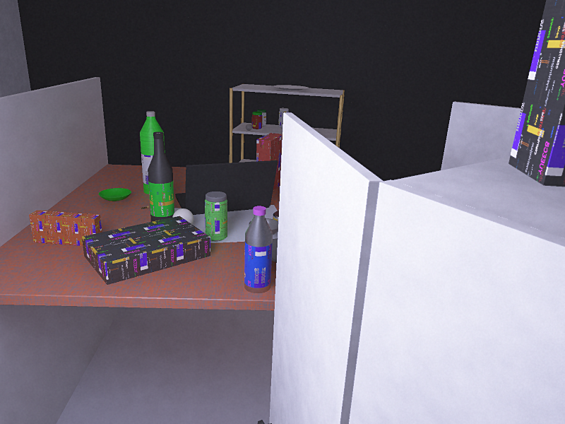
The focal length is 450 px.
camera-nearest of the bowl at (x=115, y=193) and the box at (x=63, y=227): The box
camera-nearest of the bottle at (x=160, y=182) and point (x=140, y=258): Point (x=140, y=258)
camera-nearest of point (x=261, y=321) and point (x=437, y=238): Point (x=437, y=238)
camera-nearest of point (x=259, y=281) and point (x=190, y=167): Point (x=259, y=281)
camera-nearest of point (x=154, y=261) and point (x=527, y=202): Point (x=527, y=202)
